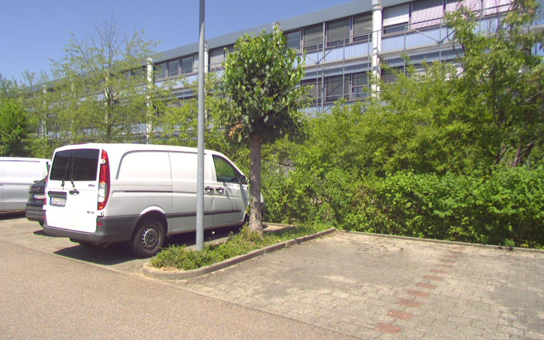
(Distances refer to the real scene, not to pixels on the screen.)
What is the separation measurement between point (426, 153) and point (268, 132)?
3924mm

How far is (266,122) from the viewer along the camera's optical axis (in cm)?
679

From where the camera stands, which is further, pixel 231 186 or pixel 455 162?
pixel 455 162

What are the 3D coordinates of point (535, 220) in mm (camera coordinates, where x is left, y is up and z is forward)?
(-4650, -873, 7278)

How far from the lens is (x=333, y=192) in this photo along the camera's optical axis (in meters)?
9.42

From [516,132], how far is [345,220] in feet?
15.0

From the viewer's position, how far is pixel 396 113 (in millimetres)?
9215

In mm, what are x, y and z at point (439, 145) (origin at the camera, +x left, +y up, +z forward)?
(-3584, 516, 8610)

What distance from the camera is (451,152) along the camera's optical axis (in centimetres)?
859

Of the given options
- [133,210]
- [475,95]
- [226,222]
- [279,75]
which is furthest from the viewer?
[475,95]

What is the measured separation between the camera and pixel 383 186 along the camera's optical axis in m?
8.59

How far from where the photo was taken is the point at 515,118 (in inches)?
415

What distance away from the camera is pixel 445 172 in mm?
9449

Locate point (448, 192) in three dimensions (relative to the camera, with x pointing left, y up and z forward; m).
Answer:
(-3.47, -0.43, 7.93)

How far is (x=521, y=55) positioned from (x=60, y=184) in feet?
28.8

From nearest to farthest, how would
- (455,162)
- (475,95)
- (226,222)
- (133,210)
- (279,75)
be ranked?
(133,210)
(279,75)
(226,222)
(455,162)
(475,95)

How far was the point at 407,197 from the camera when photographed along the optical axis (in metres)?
8.33

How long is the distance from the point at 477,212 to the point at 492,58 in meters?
2.80

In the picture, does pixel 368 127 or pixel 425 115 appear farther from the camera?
pixel 368 127

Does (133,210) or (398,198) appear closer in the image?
(133,210)

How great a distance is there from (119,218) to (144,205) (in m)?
0.49

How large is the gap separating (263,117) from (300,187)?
3440 mm

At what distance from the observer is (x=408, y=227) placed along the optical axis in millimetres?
8568
